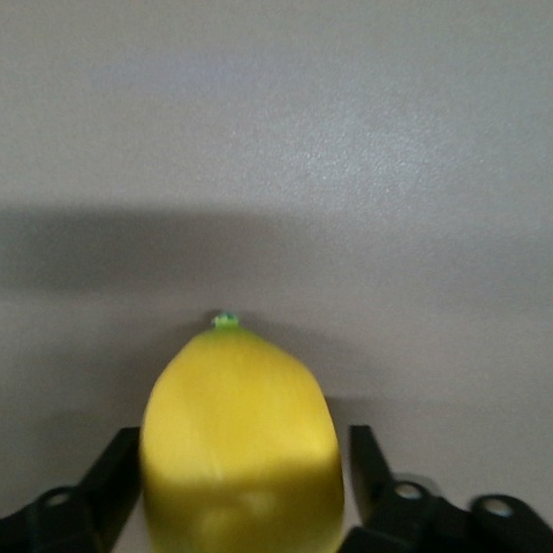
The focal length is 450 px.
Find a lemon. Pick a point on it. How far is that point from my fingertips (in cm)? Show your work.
Where the fingertips would meet: at (246, 440), depth ≈ 16.4 cm
Lemon: at (241, 467), depth ≈ 11.2 cm
Ahead = object depth - fingertip depth = 11.2 - 16.4 = -5.2 cm
Right of the fingertips ≈ 0.2 cm
Down from the fingertips ≈ -1.2 cm
Straight-line distance = √(ahead² + right² + down²) = √((-5.2)² + 0.2² + (-1.2)²) = 5.3 cm
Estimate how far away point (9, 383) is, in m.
0.158
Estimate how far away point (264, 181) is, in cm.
15.1
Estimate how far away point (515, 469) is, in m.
0.178
